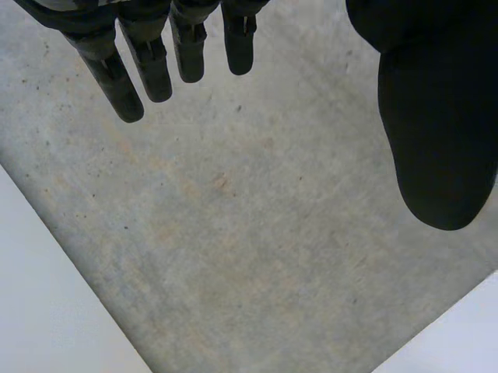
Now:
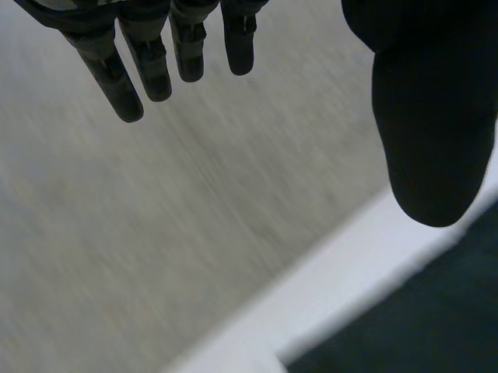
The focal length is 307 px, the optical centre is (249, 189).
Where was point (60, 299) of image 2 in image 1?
[238, 295]
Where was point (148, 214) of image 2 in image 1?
[312, 198]
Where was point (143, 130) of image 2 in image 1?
[292, 105]
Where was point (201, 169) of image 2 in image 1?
[366, 137]
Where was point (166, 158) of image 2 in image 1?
[323, 131]
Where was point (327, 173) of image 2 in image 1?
out of view
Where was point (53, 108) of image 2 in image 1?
[201, 102]
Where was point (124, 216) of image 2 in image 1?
[287, 204]
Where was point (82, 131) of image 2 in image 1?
[231, 120]
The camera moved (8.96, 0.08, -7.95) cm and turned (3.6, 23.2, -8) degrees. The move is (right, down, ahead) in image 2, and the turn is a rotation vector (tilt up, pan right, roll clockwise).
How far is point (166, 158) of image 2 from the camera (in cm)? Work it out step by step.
Match in image 1: (323, 131)
Lens distortion: small
Without the rotation = (323, 131) rotated by (-3.6, -23.2, 8) degrees = (203, 154)
Disparity in x = 203 - 166 = 37 px
Pixels from centre = 203 - 249 = -46 px
Depth = (focal length × move right - pixels from centre × move ahead) / disparity = (307 × 8.96 - (-46) × (-7.95)) / 37 = (2750.72 - 365.7) / 37 = 2385.02 / 37 = 64.5 cm
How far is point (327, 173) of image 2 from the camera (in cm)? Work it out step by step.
Match in image 1: out of view, so can't triangulate
Depth ≈ 73.3 cm
